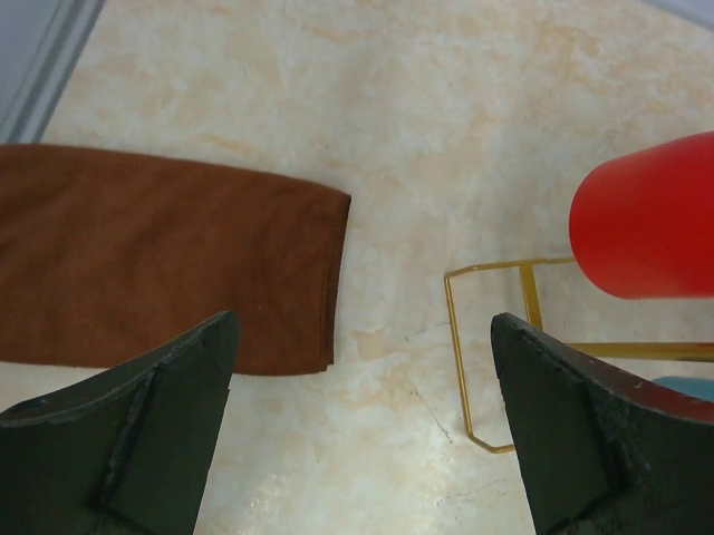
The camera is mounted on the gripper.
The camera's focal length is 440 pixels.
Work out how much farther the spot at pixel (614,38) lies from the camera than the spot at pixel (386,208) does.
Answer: 6.9 centimetres farther.
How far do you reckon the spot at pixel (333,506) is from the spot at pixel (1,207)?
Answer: Just about 36.4 centimetres.
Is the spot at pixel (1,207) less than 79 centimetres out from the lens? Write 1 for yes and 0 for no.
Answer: 1
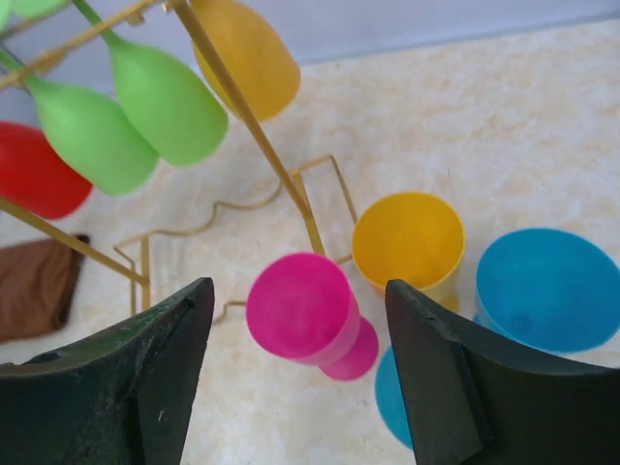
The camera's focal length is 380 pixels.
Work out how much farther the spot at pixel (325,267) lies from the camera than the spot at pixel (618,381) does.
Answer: 25.7 centimetres farther.
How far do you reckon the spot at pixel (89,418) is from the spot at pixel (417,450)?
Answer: Just about 9.0 centimetres.
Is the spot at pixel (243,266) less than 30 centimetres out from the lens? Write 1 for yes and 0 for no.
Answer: 0
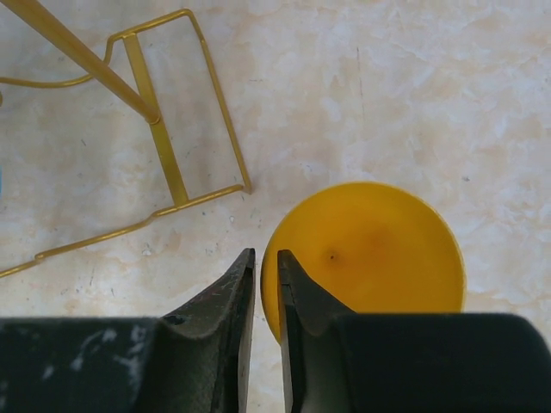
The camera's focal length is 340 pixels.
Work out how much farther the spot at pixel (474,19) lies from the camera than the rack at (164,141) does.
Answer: 4.3 centimetres farther.
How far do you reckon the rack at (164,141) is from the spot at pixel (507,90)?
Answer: Just about 30.3 centimetres.
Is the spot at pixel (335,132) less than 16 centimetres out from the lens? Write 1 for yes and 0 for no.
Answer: 0
